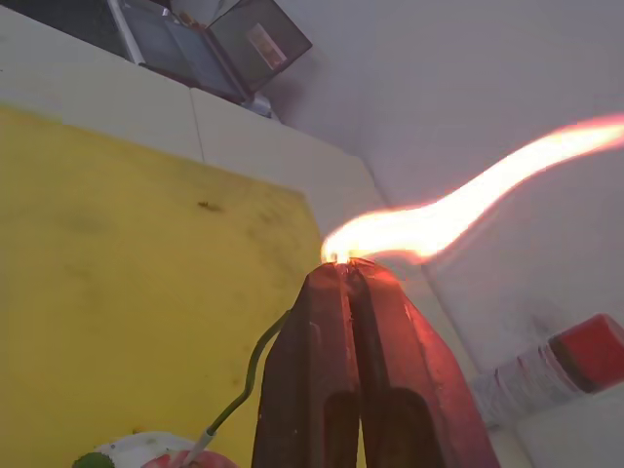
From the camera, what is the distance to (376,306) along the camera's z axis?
72 mm

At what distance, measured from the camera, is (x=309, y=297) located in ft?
0.245

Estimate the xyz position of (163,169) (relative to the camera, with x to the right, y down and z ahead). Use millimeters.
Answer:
(-171, -71, 439)

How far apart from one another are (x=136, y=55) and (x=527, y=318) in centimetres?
99.0

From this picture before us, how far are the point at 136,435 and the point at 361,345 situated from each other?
0.219 meters

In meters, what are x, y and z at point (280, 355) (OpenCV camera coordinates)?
(-0.005, 0.022, 0.066)

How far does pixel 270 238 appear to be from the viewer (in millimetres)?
482

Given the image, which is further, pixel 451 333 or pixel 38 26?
pixel 451 333

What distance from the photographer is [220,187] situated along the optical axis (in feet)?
1.593

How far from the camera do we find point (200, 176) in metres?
0.473

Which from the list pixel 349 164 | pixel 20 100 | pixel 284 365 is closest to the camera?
pixel 284 365

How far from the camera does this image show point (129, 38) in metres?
0.933

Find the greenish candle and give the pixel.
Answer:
(254, 357)

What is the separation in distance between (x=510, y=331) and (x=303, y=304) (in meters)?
0.662

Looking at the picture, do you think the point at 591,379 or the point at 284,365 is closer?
the point at 284,365

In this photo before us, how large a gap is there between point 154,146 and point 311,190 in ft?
0.850

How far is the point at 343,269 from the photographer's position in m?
0.089

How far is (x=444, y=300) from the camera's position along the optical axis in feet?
2.243
